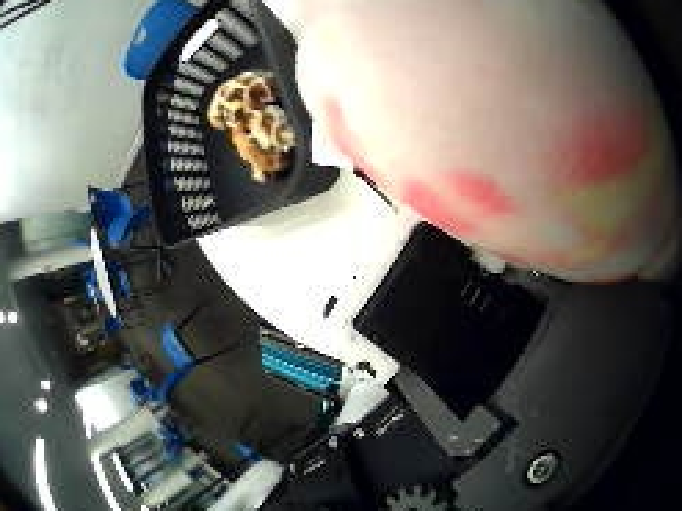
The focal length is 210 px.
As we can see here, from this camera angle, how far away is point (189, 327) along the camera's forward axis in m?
2.03

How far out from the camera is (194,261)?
170.0cm

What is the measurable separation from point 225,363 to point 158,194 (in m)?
2.27

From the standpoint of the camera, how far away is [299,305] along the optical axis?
1.150ft

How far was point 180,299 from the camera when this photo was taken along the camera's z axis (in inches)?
77.47

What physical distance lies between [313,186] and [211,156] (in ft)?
0.98

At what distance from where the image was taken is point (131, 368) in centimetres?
328.6

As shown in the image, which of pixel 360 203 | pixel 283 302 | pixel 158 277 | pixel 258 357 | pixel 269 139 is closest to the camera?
pixel 269 139

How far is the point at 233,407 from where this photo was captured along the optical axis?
2.10 metres

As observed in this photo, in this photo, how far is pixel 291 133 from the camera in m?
0.23

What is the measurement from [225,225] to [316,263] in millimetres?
159

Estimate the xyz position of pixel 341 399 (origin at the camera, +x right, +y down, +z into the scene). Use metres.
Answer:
(0.012, 0.341, 0.447)

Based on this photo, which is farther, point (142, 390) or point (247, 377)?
point (142, 390)

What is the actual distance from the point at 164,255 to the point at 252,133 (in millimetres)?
2595

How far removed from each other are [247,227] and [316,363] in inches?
13.24

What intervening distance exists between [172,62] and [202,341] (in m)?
2.55

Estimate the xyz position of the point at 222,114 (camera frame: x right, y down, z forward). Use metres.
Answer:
(-0.159, -0.197, 0.219)

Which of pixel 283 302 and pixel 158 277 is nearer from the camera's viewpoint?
pixel 283 302

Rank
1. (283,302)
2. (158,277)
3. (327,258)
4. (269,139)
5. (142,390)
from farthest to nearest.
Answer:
(142,390) > (158,277) > (283,302) > (327,258) > (269,139)

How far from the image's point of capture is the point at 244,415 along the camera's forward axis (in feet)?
6.76

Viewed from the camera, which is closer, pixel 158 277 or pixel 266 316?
pixel 266 316

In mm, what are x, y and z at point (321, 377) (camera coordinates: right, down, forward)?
(-37, 288, 459)

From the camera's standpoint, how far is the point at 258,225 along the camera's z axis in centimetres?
34.3
